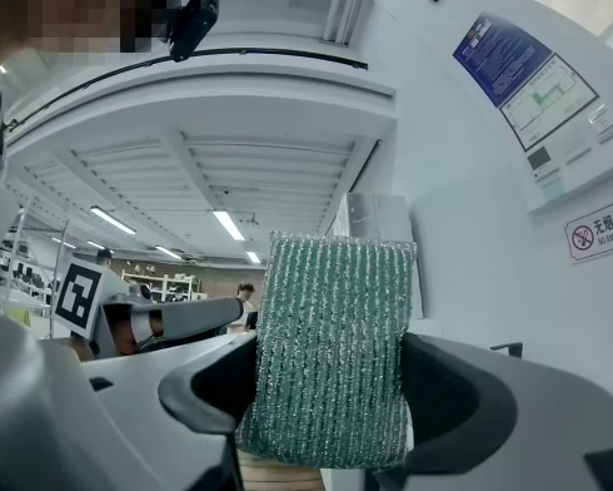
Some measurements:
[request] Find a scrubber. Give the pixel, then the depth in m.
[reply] 328,353, 0.07 m
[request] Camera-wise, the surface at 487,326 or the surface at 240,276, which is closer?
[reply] the surface at 487,326
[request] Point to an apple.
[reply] There isn't an apple in this view.
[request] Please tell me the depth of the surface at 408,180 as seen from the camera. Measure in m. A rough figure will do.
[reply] 1.03 m
